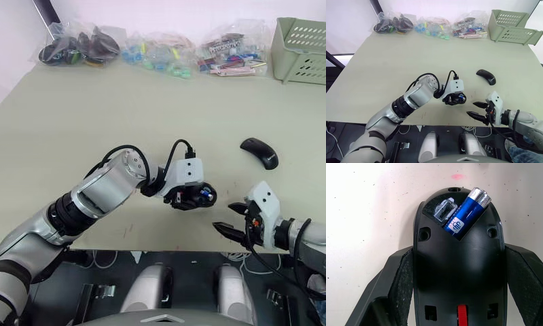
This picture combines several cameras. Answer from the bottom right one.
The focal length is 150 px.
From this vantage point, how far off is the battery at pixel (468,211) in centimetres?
8.4cm
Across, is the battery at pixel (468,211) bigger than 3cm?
no
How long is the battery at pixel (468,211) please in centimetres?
3.1cm
